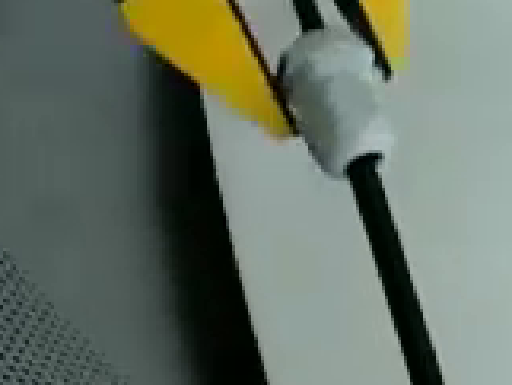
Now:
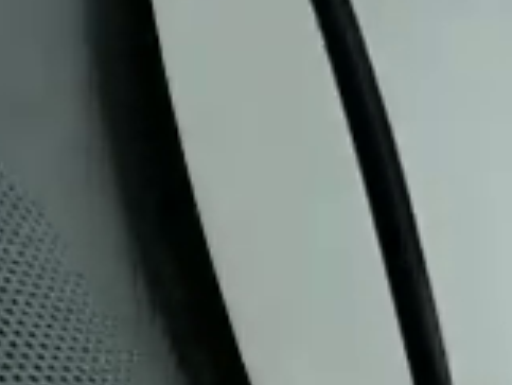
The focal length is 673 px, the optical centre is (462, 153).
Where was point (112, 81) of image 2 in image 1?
[186, 251]
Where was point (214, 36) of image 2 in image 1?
[279, 217]
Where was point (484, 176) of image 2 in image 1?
out of view
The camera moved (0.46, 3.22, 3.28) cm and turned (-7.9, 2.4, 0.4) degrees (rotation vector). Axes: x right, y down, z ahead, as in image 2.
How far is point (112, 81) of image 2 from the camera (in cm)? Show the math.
In image 1: (186, 251)
Lens distortion: too large to triangulate
Depth by eye ≈ 22.1 cm
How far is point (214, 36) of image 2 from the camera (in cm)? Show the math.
In image 1: (279, 217)
Lens distortion: too large to triangulate
Depth by eye ≈ 22.8 cm
